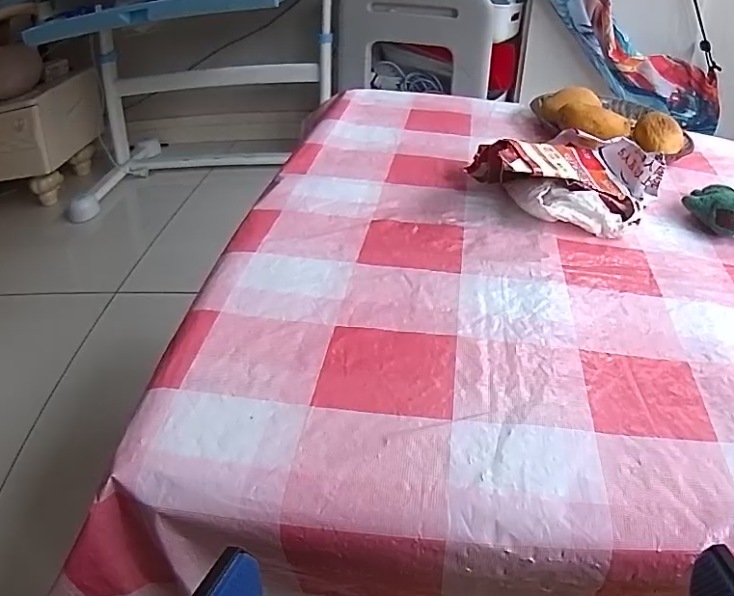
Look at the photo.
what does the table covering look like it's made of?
It looks like shiny plastic or vinyl.
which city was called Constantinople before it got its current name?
Istanbul was formerly called Constantinople.
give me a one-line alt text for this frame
A table with a checked cloth holds some yellow-orange fruit, a crumpled packet and a green object, seen from a gripper camera.
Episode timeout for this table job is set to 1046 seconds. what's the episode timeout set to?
The episode timeout is 1046 seconds.
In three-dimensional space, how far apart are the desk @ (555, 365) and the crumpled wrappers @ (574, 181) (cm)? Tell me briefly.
Just about 15.4 cm.
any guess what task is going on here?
Possibly clearing the table, though it's not certain
